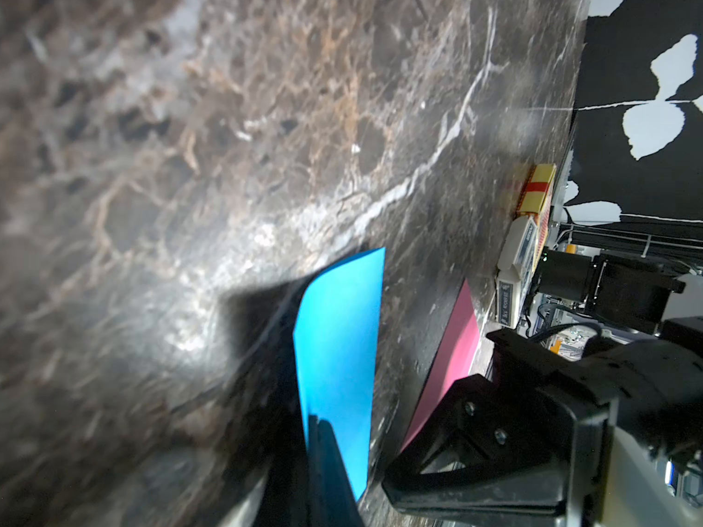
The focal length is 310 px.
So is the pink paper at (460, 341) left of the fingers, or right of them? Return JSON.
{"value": "right"}
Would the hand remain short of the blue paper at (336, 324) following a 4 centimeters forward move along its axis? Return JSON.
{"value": false}
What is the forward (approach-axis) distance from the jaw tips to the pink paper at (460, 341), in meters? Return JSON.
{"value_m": 0.125}
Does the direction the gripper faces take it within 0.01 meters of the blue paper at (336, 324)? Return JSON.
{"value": false}
